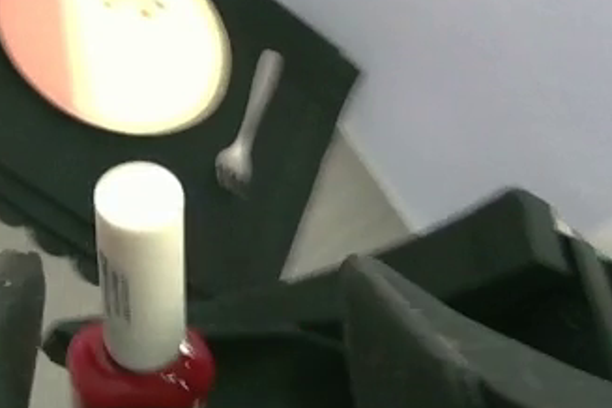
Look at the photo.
For the bottle versus the white cap located at x=139, y=195 in the camera frame, the vertical direction is down.
The direction the white cap located at x=139, y=195 must move sideways to be horizontally centred in the image is right.
